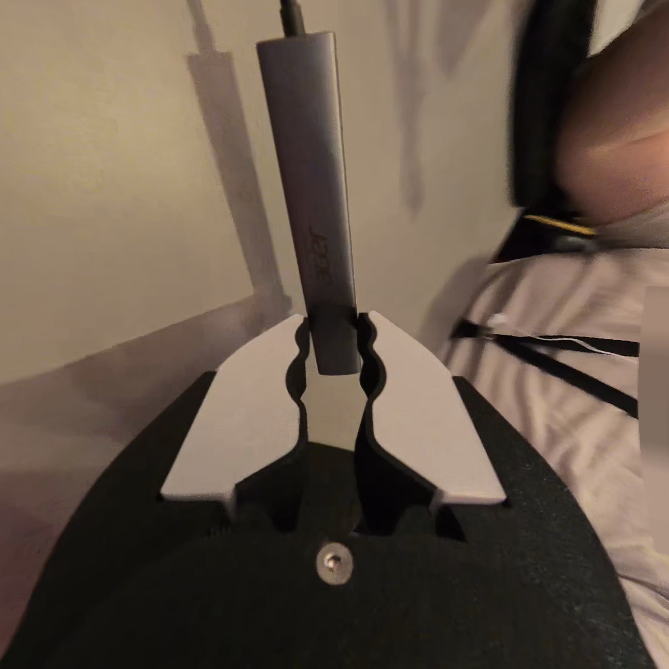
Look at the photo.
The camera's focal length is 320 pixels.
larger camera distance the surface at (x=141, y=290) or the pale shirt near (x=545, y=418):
the pale shirt near (x=545, y=418)
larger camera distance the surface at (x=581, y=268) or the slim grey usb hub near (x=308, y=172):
the surface at (x=581, y=268)
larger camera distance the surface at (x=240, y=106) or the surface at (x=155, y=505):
the surface at (x=240, y=106)
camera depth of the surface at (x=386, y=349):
0.104 metres
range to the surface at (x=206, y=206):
0.115 metres
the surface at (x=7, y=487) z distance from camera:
0.100 metres
